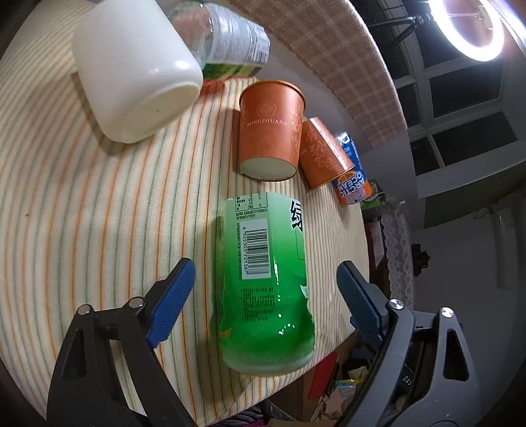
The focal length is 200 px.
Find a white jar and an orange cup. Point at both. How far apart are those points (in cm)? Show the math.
White jar: at (141, 76), depth ≈ 6.5 cm
Orange cup: at (273, 105), depth ≈ 16.0 cm
Offset in the image plane ≈ 7.0 cm
Depth offset = 16.0 − 6.5 = 9.5 cm
Straight-line distance = √(offset in the image plane² + depth offset²) = √(7.0² + 9.5²) = 11.8 cm
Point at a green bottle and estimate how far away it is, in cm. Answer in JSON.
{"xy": [267, 325], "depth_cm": 9.9}
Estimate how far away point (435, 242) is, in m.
1.632
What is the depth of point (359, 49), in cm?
22.8
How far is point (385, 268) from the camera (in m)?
0.982
